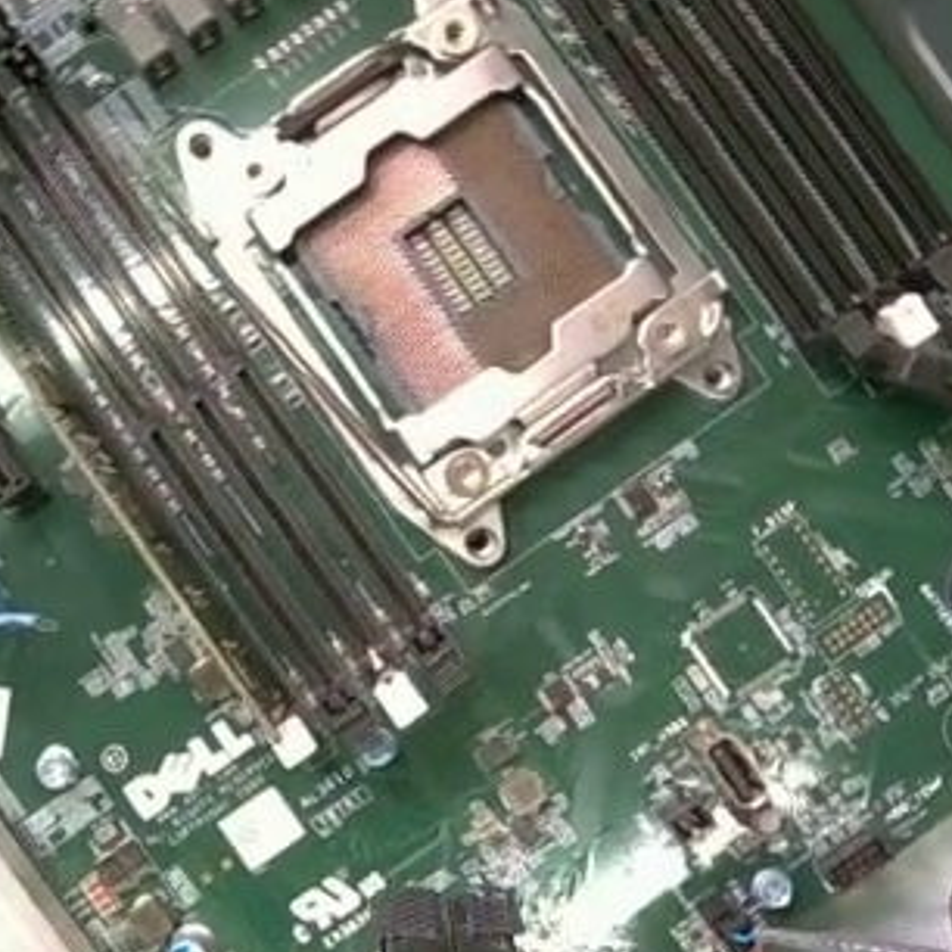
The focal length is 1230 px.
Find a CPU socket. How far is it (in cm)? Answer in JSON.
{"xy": [468, 275], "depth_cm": 23.7}
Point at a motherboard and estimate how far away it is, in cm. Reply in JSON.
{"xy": [144, 415], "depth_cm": 23.6}
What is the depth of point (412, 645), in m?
0.228
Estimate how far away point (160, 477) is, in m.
0.237
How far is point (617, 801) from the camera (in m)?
0.239
